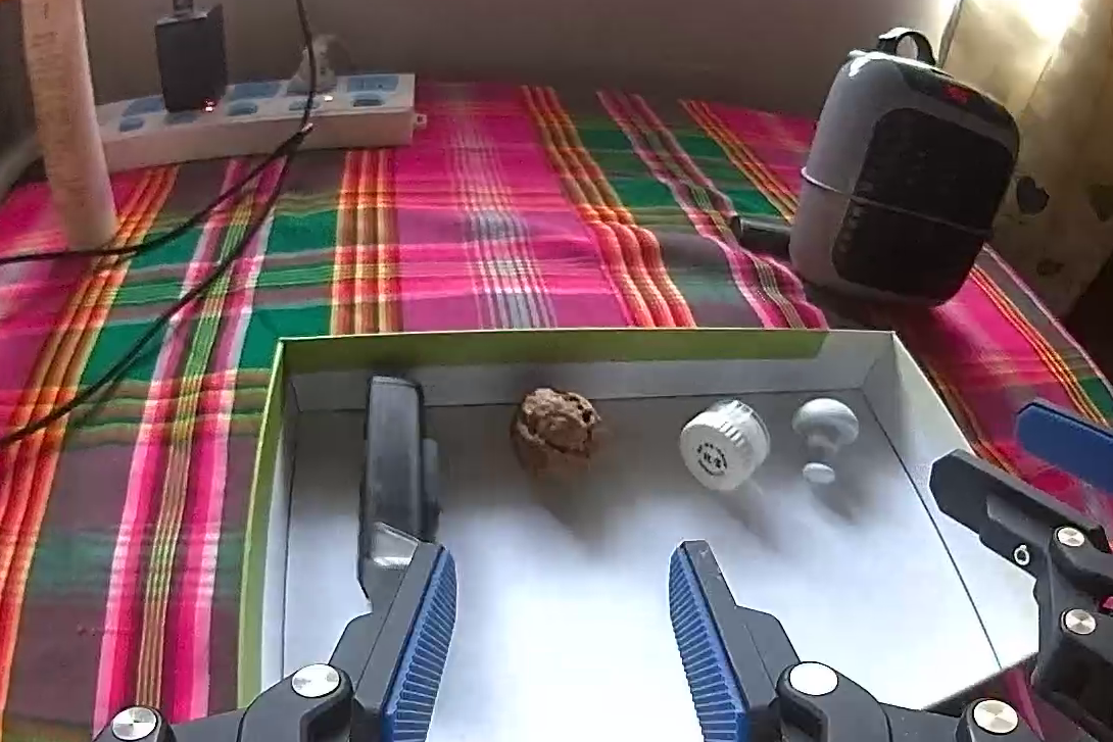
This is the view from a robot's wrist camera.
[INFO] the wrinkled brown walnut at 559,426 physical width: 2.8 centimeters
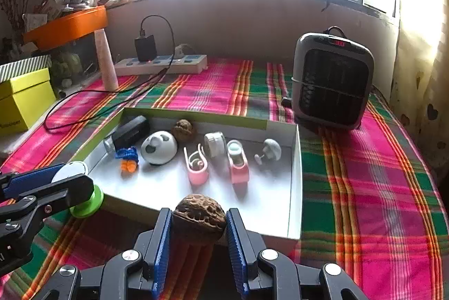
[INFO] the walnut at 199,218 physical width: 2.8 centimeters
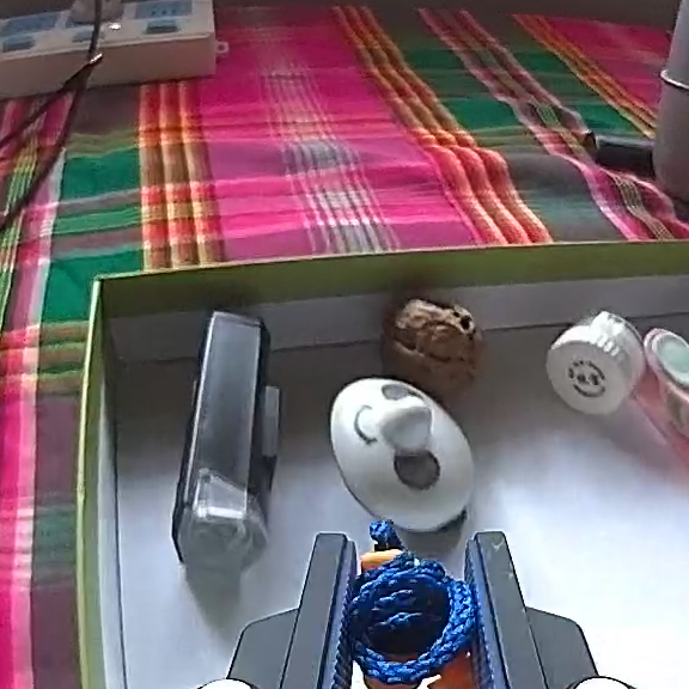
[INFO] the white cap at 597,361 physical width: 3.1 centimeters
